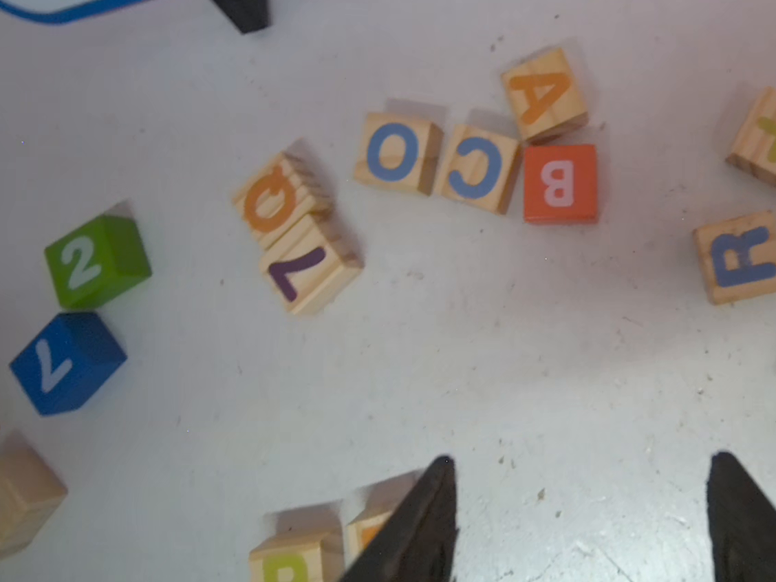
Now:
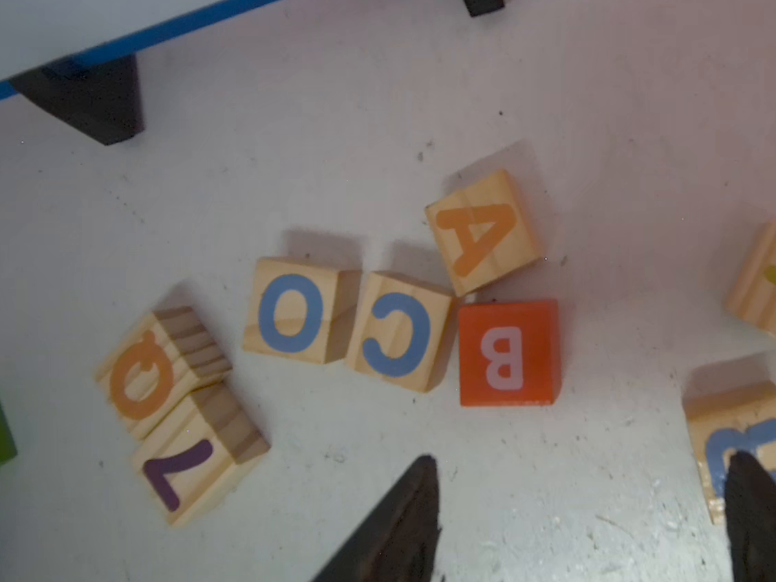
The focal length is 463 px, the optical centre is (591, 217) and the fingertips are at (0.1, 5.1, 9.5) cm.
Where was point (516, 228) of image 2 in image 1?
[570, 89]
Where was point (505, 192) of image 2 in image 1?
[562, 64]
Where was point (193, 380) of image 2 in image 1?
[311, 204]
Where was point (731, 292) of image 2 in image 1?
[731, 144]
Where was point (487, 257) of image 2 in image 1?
[547, 111]
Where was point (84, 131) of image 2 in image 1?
[232, 20]
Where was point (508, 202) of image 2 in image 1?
[564, 71]
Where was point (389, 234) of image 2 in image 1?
[468, 104]
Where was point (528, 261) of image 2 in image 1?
[579, 113]
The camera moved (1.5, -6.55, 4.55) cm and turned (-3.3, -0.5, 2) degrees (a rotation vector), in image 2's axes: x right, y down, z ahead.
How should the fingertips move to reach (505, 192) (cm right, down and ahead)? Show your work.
Same point in image 1: (562, 64)
Lens distortion: small, but non-square pixels can throw off triangulation
Depth ≈ 15.1 cm
Right of the camera = (x - centre x) · depth / focal length = (505 - 591) · 15.1 / 463 = -2.8 cm
Down from the camera = (y - centre y) · depth / focal length = (192 - 217) · 15.1 / 463 = -0.8 cm
Offset = (right, down, depth) - fingertips = (-2.8, -0.8, 15.1) - (0.1, 5.1, 9.5) = (-2.9, -5.9, 5.6) cm
Would closing now pinch that exact spot? no
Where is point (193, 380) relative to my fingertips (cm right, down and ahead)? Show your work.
Same point in image 1: (311, 204)
Lens distortion: small
With the camera's turn undone = (311, 204) rotated by (3.3, 0.5, -2) degrees = (315, 187)
Disparity in y = 187 - 380 = -193 px
Pixels from centre = 187 - 217 = -30 px
Depth = (focal length · move down - pixels from centre · move ahead) / disparity = (463 · (-6.55) - (-30) · 4.55) / (-193) = (-3032.65 - (-136.5)) / (-193) = -2896.15 / (-193) = 15.0 cm
Right of the camera ≈ -12.9 cm
Down from the camera ≈ 5.0 cm
Offset = (right, down, depth) - fingertips = (-12.9, 5.0, 15.0) - (0.1, 5.1, 9.5) = (-13.0, -0.1, 5.5) cm
Would closing now pinch that exact spot? no
